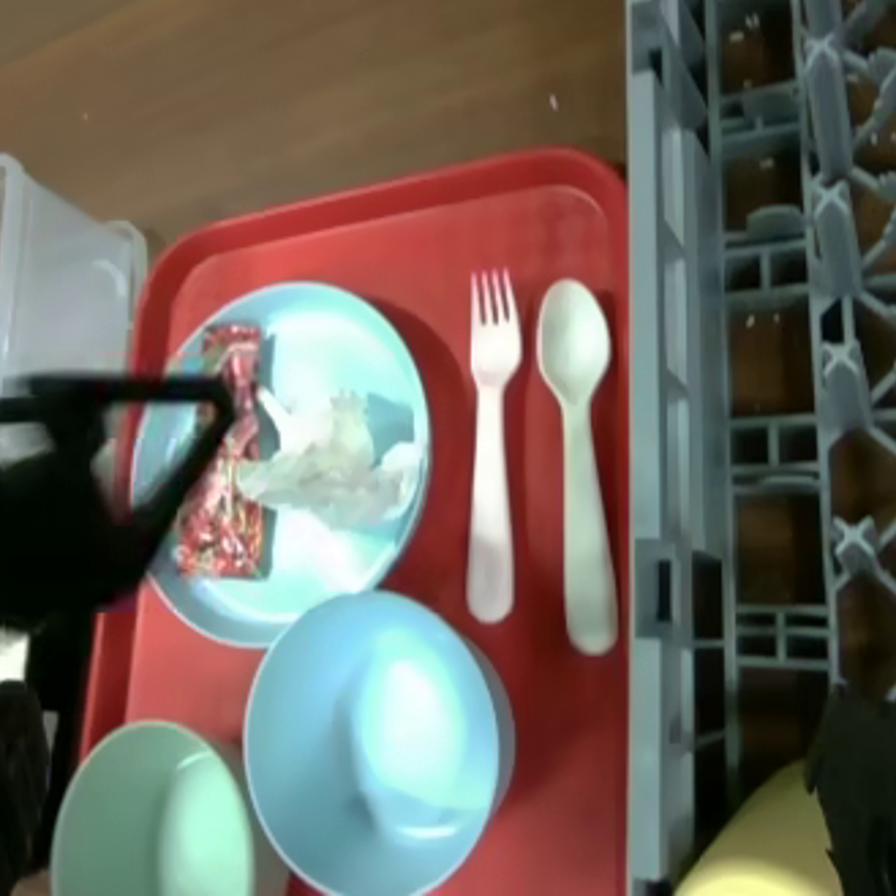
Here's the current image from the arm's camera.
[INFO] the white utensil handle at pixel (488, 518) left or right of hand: Right.
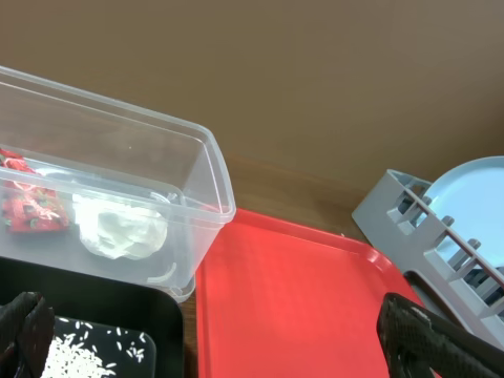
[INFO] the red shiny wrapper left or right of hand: Left.
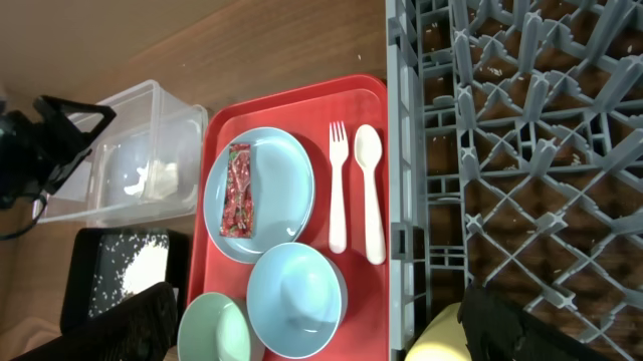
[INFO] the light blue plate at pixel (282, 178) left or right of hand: Left.
